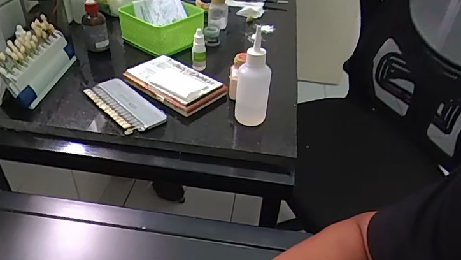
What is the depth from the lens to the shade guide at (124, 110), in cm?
57.8
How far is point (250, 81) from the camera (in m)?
0.52
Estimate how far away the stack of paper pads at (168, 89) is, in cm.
62.0
